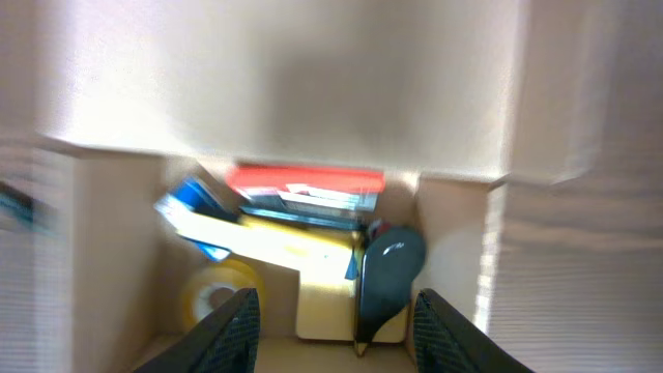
Compute the depth of the surface at (267, 125) in camera coordinates.
1. 26.0cm
2. 13.7cm
Answer: 2
Give an estimate of the distance between the surface at (267, 125) and the surface at (492, 267).
1. 42.2cm
2. 12.2cm
3. 6.6cm
4. 22.7cm
Answer: 2
Estimate depth: the surface at (321, 105).
1. 6.4cm
2. 13.9cm
Answer: 2
Find the depth of the surface at (75, 338).
1. 14.9cm
2. 21.4cm
3. 10.3cm
4. 30.9cm
Answer: 1
How far off is the surface at (396, 290) from whoever took this picture?
1. 21.6cm
2. 8.0cm
3. 4.9cm
4. 13.2cm
Answer: 1
How far do you reckon the surface at (646, 171) is from the surface at (321, 105)?
1. 29.1cm
2. 16.9cm
Answer: 1
Which is closer to where the photo was taken from, the surface at (492, 267) or the surface at (633, 88)?
1. the surface at (633, 88)
2. the surface at (492, 267)
Answer: 2
I'd like the distance from the camera to the surface at (646, 171).
1. 27.0cm
2. 53.4cm
3. 13.6cm
Answer: 1
